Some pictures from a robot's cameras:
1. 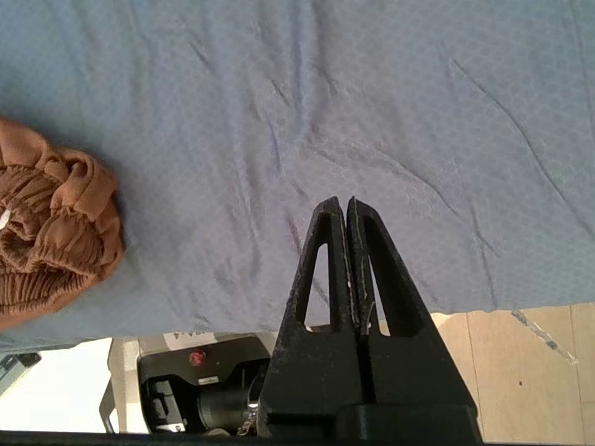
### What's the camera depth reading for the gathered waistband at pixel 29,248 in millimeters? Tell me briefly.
In camera coordinates, the gathered waistband at pixel 29,248 has a depth of 319mm.

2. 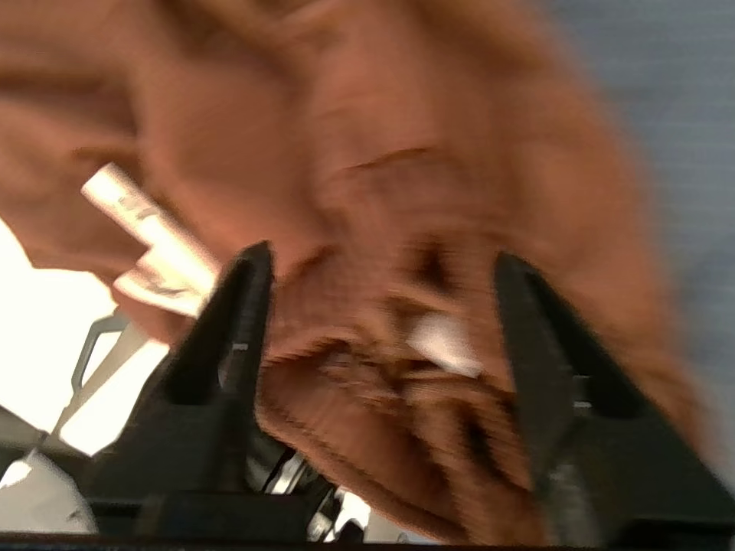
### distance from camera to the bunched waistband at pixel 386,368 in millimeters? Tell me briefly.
In this image, the depth of the bunched waistband at pixel 386,368 is roughly 180mm.

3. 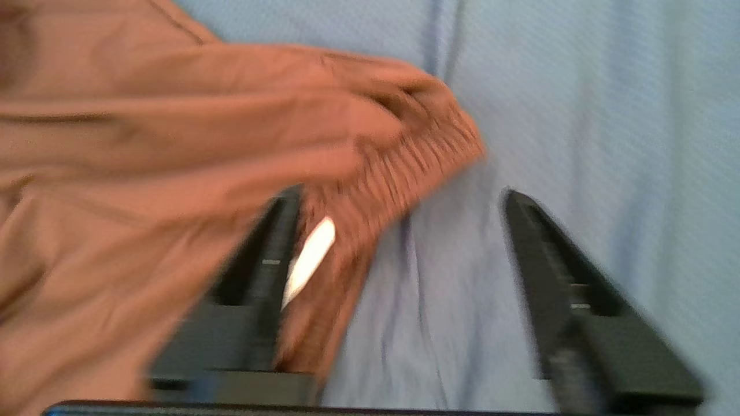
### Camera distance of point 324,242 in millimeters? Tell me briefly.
Point 324,242 appears at a camera distance of 220mm.

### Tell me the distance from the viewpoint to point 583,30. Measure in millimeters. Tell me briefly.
The z-distance from the camera to point 583,30 is 274mm.

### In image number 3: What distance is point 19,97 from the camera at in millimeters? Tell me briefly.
Looking through the camera, point 19,97 is about 327mm away.

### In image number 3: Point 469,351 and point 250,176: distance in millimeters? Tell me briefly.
Measured point to point, point 469,351 and point 250,176 are 178mm apart.

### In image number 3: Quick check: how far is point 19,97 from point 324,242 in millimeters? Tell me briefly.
The vector from point 19,97 to point 324,242 has a length of 328mm.

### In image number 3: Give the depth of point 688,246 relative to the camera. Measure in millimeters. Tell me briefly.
Looking through the camera, point 688,246 is about 226mm away.

